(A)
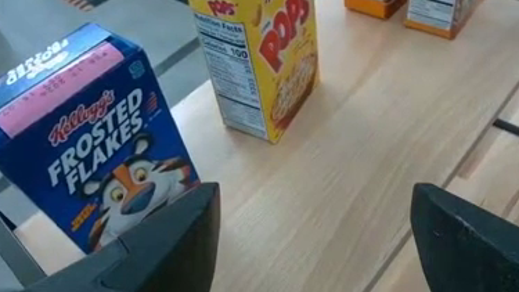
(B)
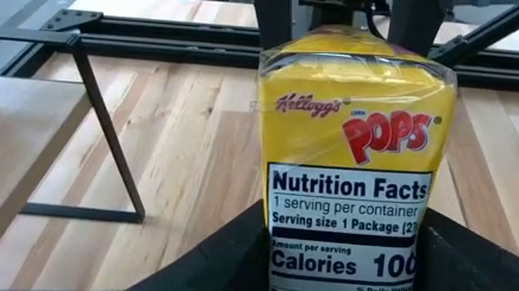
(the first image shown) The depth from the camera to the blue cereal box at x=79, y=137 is 0.192 m.
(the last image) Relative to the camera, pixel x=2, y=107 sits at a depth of 0.237 m.
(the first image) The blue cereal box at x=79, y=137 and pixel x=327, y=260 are 0.141 m apart.
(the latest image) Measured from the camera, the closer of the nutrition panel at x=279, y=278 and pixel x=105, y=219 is the nutrition panel at x=279, y=278.
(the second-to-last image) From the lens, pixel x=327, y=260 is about 0.246 m away.
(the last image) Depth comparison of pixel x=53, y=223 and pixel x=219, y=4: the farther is pixel x=219, y=4.
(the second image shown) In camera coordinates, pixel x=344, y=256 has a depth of 0.086 m.
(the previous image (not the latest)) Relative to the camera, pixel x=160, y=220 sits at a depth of 0.084 m.
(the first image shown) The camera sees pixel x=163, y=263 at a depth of 0.070 m.
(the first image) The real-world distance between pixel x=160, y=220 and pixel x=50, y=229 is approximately 0.238 m.
